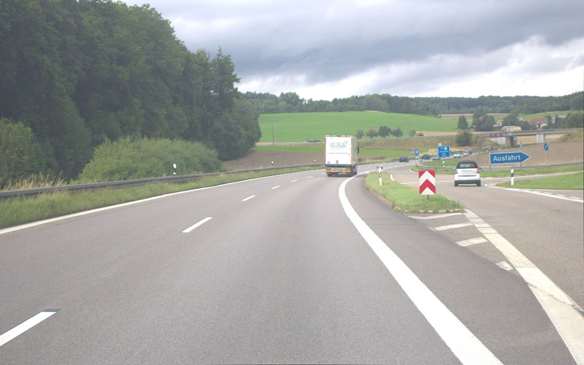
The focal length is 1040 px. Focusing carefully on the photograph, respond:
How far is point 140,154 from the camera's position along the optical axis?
2241 inches

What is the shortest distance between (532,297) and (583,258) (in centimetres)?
500

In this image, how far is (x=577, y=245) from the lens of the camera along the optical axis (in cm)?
1835

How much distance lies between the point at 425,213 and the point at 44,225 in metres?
11.3

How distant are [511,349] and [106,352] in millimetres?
3323

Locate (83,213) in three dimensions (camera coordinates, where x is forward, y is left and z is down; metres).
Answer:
(29.19, 5.79, 0.97)

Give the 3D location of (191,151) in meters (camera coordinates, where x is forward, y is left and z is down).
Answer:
(66.88, 6.32, -1.71)

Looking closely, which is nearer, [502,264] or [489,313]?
[489,313]

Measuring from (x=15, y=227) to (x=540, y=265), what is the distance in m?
12.7

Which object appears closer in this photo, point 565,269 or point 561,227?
point 565,269

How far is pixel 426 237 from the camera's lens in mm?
20929

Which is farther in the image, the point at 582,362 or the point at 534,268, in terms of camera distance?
the point at 534,268

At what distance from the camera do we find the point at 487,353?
8.42 m

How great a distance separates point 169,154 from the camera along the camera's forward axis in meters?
59.8

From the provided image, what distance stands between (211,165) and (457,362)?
63806 mm

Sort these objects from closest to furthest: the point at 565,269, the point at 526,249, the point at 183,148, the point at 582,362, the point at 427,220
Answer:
the point at 582,362 → the point at 565,269 → the point at 526,249 → the point at 427,220 → the point at 183,148

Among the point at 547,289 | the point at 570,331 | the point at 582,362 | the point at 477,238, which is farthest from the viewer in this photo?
the point at 477,238

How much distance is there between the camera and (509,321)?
10.0 meters

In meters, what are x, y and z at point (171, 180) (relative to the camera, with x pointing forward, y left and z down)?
(48.02, 5.45, 0.09)

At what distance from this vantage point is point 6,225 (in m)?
22.9

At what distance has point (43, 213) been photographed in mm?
26001

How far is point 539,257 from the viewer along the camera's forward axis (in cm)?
1647

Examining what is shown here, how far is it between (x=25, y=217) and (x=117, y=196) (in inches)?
430
